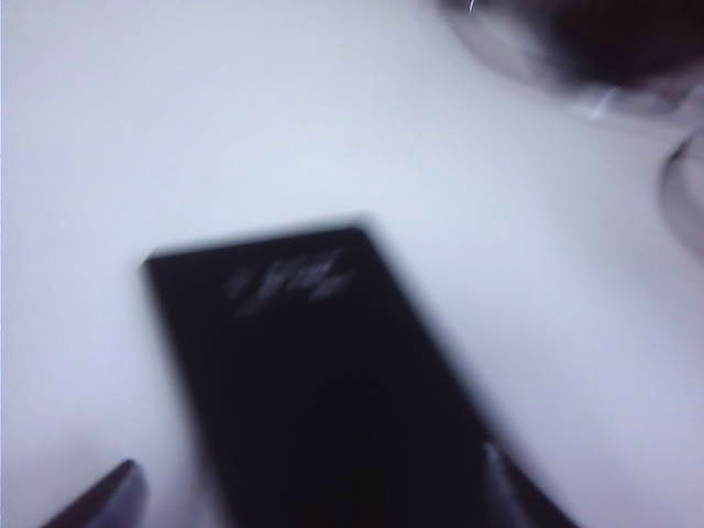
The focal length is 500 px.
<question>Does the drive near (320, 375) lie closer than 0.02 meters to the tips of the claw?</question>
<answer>no</answer>
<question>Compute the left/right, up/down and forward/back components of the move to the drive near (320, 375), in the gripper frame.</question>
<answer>0.003 meters to the left, 0.020 meters down and 0.048 meters forward</answer>
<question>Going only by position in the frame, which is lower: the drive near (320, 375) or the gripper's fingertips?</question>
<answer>the gripper's fingertips</answer>
